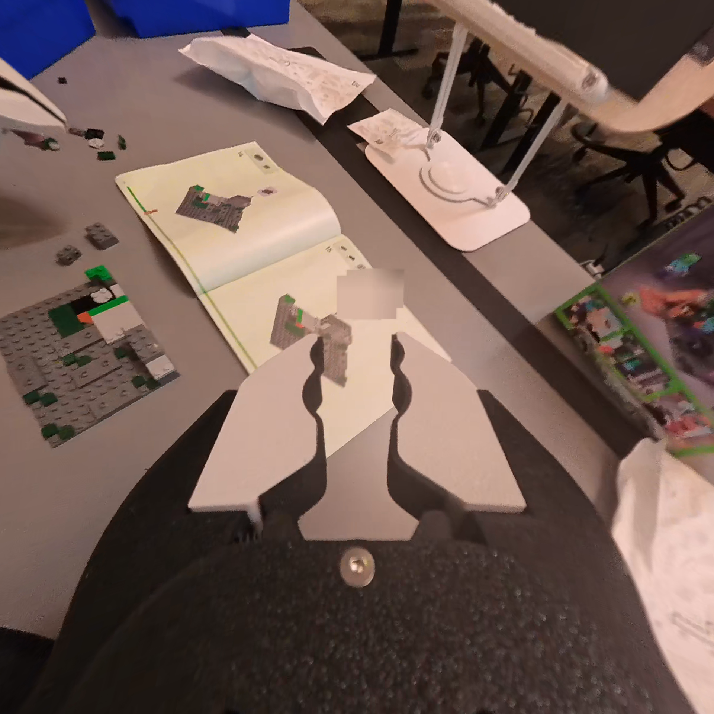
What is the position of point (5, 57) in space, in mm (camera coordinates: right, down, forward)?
(-404, -344, 344)

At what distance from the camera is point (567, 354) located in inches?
13.70

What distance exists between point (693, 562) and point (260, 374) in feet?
1.347

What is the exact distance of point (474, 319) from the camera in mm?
345

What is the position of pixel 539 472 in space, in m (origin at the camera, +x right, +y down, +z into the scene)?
(0.042, 0.027, 0.069)

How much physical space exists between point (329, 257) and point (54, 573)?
33.6 cm

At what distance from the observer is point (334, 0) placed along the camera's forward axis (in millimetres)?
2279

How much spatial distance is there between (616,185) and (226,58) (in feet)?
7.846

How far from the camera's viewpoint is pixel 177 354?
26.9 cm

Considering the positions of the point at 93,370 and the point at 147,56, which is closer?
the point at 93,370

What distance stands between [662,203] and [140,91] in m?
2.663

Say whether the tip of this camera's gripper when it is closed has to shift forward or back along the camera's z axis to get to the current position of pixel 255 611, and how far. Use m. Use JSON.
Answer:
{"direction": "back", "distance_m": 0.100}

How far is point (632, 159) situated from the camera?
1.676 metres

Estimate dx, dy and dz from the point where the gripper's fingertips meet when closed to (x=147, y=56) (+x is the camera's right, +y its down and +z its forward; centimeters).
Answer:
(-30.8, -43.2, 29.5)

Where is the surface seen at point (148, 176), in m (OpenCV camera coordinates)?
(-0.239, -0.207, 0.343)

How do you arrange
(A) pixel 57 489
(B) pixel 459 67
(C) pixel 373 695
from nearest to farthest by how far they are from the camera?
(C) pixel 373 695
(A) pixel 57 489
(B) pixel 459 67

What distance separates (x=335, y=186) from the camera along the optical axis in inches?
15.60

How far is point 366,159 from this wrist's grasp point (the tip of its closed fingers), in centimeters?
39.7

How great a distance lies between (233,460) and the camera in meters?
0.072

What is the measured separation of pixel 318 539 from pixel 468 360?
0.722ft

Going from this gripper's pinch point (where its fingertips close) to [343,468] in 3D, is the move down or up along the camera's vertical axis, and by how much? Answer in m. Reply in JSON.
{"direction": "down", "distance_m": 0.103}

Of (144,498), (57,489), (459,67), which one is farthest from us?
(459,67)

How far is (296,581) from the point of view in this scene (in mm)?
48

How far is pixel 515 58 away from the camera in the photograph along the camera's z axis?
11.27 inches

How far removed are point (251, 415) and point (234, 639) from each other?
5.0 cm

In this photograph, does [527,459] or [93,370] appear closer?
[527,459]
